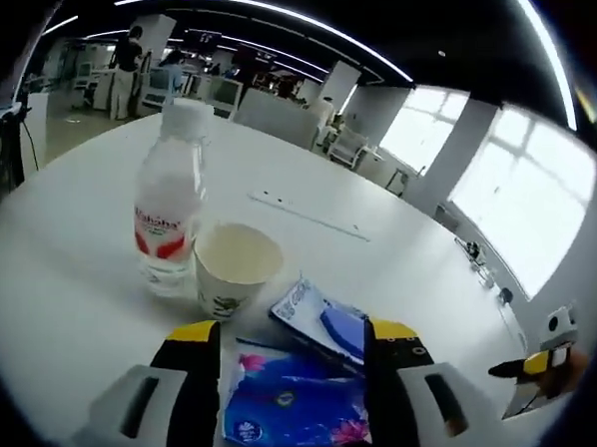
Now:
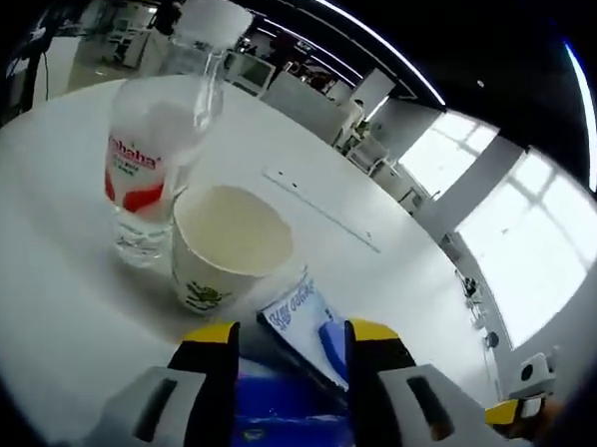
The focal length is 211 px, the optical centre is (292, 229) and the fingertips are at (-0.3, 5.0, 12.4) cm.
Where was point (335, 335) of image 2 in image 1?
[335, 319]
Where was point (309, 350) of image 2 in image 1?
[314, 332]
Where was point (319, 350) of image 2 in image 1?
[323, 331]
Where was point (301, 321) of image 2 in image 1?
[304, 311]
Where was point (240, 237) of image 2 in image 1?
[243, 258]
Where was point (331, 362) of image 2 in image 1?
[334, 338]
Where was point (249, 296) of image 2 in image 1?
[259, 299]
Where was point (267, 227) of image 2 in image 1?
[261, 247]
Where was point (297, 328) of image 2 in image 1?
[301, 317]
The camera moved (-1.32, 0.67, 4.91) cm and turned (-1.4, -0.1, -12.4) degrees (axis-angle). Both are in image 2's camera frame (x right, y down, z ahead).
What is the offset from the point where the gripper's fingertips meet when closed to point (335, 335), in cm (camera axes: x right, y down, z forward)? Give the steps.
Match in image 1: (335, 319)
Lens distortion: too large to triangulate
Depth ≈ 17.0 cm
Right of the camera ≈ 3.9 cm
Down from the camera ≈ 9.6 cm
From the fingertips = (right, down, depth) − fingertips = (3.9, 9.6, 17.0) − (-0.3, 5.0, 12.4) = (4.2, 4.6, 4.6) cm
Between the fingers? no
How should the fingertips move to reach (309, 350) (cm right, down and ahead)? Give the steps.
Match in image 1: (314, 332)
Lens distortion: too large to triangulate
Depth ≈ 13.2 cm
Right of the camera ≈ 1.2 cm
Down from the camera ≈ 8.7 cm
From the fingertips = (right, down, depth) − fingertips = (1.2, 8.7, 13.2) − (-0.3, 5.0, 12.4) = (1.5, 3.7, 0.8) cm
Between the fingers? no
